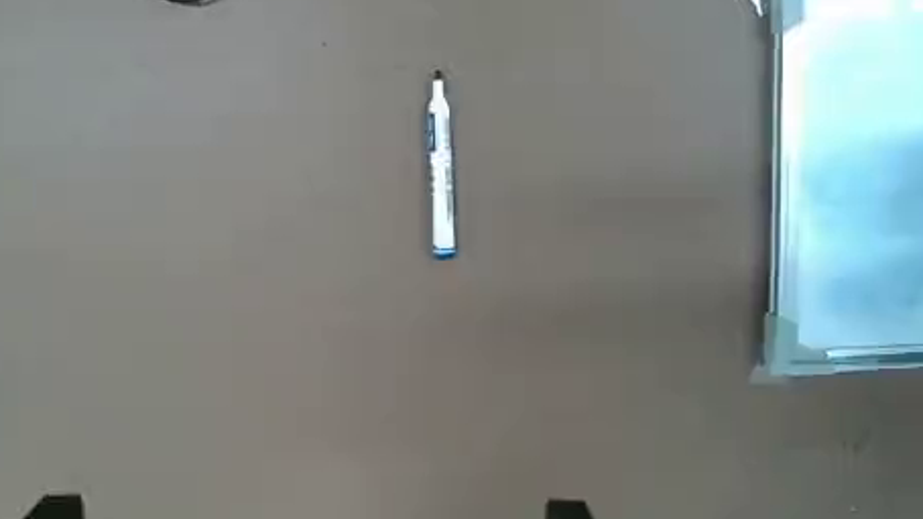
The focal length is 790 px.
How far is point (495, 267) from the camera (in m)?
0.59
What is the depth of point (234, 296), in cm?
60.9
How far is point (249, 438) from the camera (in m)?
0.62
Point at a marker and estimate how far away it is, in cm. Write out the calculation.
Position in the image: (436, 110)
Edges: (436, 72), (444, 257)
Size in the image = √((444 - 436)² + (257 - 72)²) = 185 px
Real size ≈ 13.5 cm
Depth = focal length · real size / size in the image = 790 · 13.5 / 185 = 57.6 cm
